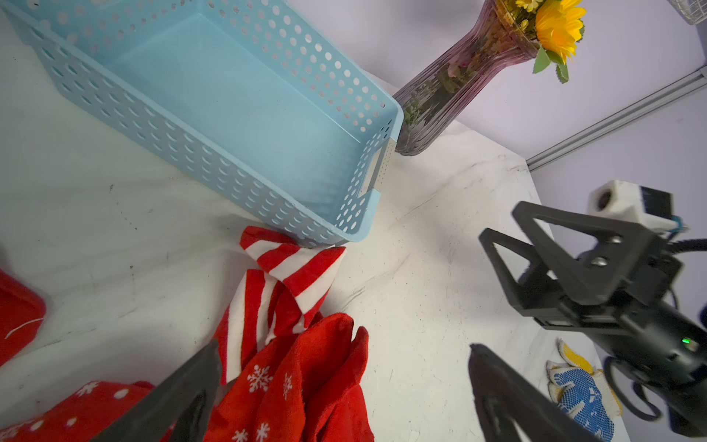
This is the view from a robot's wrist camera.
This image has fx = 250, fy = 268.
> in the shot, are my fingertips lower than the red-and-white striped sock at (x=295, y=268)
yep
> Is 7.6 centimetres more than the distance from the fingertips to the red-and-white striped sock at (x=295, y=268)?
nope
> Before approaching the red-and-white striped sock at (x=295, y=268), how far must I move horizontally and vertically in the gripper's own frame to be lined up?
left 4.7 centimetres and down 4.7 centimetres
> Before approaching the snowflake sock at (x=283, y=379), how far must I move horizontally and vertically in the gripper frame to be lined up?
left 4.9 centimetres and down 9.9 centimetres
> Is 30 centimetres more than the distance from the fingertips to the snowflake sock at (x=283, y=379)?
yep
